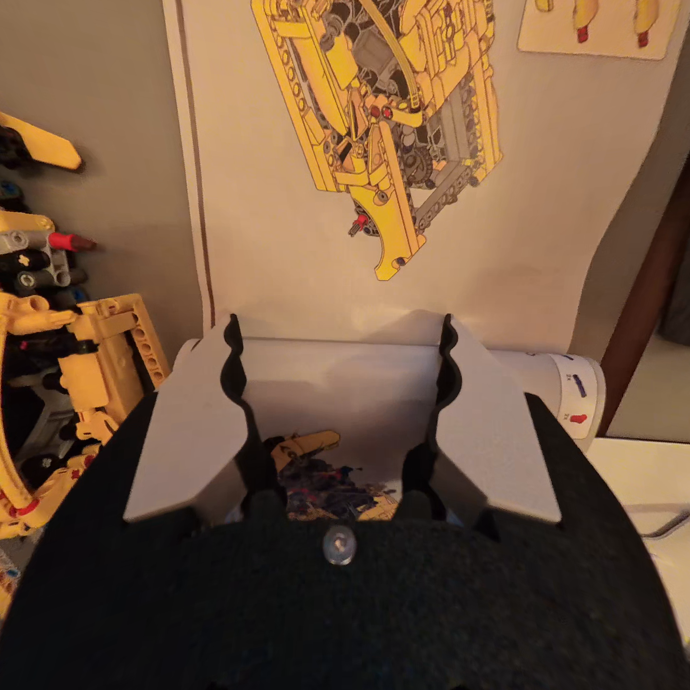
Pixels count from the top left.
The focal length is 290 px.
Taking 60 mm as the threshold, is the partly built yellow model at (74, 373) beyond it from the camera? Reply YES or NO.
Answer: YES
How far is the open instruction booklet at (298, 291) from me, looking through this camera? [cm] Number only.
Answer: 14.5
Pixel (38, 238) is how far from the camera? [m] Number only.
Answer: 0.119
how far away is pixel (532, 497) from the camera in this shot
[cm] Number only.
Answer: 6.0
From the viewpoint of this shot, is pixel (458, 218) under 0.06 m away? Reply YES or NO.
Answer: NO
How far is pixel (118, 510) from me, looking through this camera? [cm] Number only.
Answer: 5.8
